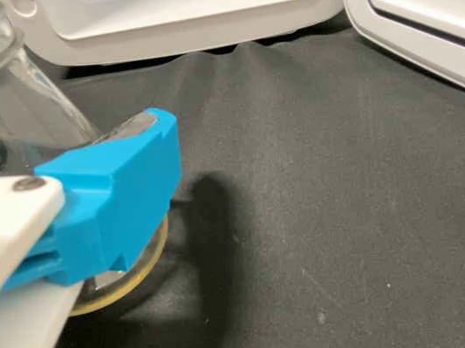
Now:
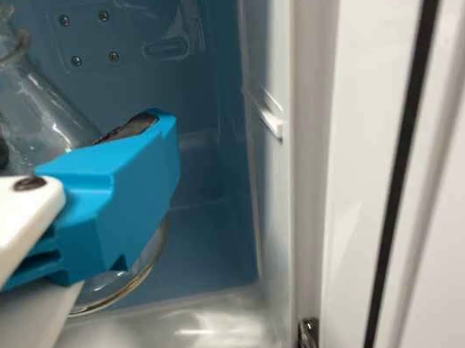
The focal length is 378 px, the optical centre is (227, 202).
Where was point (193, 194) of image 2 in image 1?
out of view
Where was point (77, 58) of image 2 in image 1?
out of view
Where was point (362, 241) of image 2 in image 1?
out of view
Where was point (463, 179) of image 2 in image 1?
out of view
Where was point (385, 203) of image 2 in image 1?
out of view
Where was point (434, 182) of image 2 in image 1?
out of view
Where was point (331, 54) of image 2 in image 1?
out of view
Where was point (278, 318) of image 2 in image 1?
out of view
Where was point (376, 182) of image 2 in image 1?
out of view
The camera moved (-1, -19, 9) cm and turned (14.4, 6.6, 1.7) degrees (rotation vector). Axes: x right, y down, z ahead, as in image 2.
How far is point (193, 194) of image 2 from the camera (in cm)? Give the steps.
Match in image 1: out of view, so can't triangulate
Depth ≈ 39.2 cm
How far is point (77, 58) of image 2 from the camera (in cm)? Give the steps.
Match in image 1: out of view, so can't triangulate
Depth ≈ 31.8 cm
